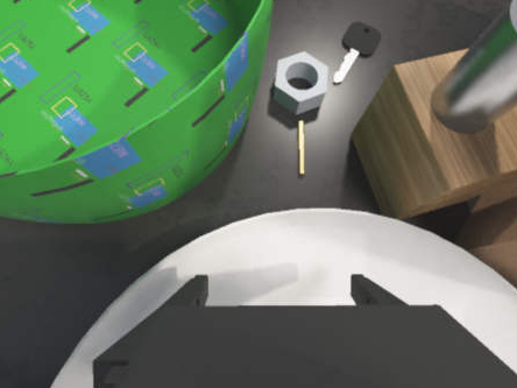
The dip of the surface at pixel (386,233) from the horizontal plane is 38 deg.
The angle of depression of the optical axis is 74 deg.
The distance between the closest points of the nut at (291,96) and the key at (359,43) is 7 millimeters.
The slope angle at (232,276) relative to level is 22 deg.
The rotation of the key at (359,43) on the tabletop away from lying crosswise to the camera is 59 deg.
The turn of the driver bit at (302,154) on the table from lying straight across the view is 89 deg.
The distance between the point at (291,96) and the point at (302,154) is 36 millimeters.
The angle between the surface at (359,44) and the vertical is 89 deg.
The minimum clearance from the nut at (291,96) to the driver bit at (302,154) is 6 millimeters.
